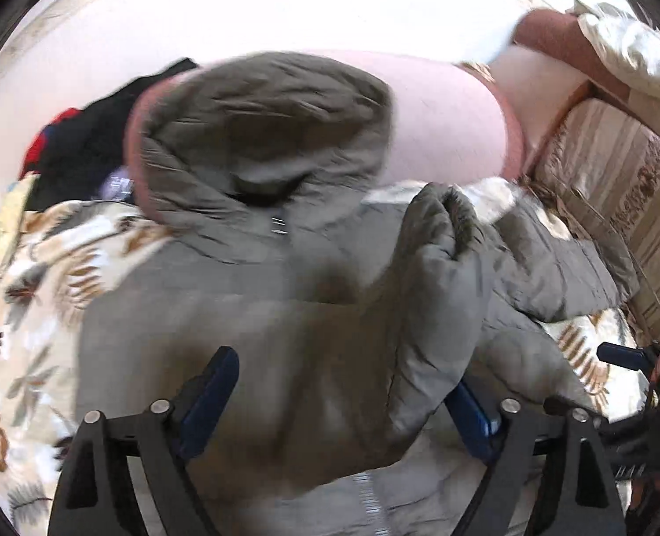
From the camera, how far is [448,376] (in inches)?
3.13

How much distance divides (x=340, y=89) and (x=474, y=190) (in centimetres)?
36.8

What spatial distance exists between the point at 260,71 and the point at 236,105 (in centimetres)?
3.6

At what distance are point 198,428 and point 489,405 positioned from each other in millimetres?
95

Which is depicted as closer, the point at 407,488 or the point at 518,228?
the point at 407,488

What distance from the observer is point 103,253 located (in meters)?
0.302

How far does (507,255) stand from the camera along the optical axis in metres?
0.279

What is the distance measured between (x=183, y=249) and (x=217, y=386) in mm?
252

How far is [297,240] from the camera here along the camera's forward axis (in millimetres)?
297

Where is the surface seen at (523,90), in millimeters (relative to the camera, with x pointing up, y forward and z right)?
(446, 433, 474)

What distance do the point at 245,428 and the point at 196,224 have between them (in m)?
0.224

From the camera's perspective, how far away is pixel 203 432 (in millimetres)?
71

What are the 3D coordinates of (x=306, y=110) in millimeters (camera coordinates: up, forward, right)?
(139, 209, -21)

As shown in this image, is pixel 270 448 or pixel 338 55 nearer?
pixel 270 448

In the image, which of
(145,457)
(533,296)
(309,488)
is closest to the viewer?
(145,457)

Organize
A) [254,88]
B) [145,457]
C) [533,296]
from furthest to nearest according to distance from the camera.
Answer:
[533,296]
[254,88]
[145,457]

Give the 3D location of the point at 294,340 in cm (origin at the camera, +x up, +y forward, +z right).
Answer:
(-6.2, 22.3, -3.1)

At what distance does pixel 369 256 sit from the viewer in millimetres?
291

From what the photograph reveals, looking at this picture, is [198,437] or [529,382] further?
[529,382]

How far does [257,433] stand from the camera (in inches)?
6.65

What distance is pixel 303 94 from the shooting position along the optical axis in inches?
7.83

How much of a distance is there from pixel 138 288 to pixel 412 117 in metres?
0.449

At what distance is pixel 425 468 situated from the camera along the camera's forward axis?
15.9cm
